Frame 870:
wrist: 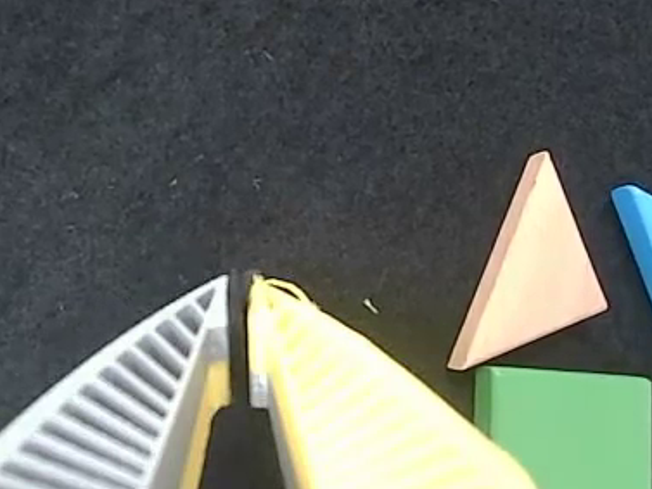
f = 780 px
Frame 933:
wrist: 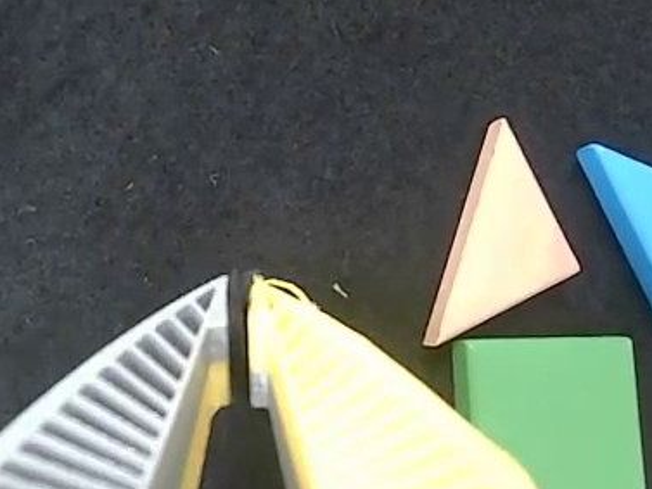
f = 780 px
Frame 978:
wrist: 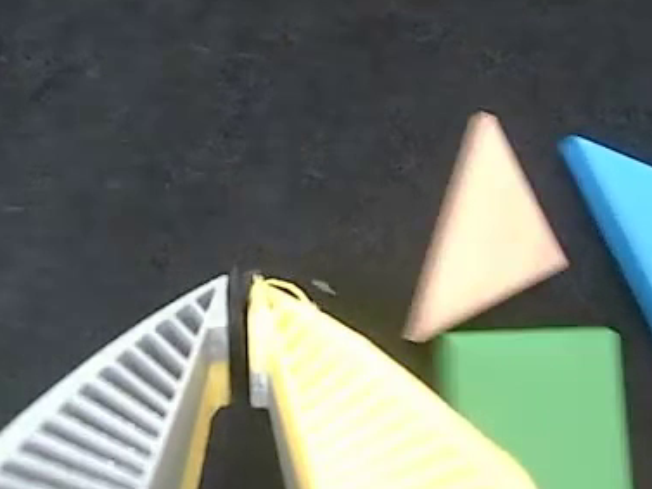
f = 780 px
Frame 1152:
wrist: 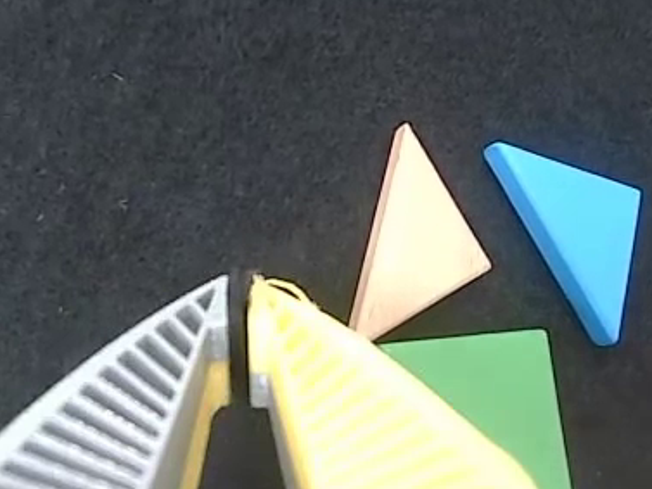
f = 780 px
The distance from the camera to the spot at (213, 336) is 12.0 cm.
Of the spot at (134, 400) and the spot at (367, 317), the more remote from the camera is the spot at (367, 317).
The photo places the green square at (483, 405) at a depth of 15.6 cm.
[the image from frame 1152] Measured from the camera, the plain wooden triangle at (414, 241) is 15.9 cm away.
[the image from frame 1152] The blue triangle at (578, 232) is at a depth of 16.7 cm.
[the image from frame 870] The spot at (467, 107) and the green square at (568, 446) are 7.0 cm apart.
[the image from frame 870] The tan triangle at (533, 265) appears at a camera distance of 16.0 cm.
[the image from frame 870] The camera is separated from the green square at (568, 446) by 15.8 cm.
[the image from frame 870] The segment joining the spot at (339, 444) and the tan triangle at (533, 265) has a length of 7.6 cm.
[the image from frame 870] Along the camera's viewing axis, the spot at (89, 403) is 10.1 cm out.
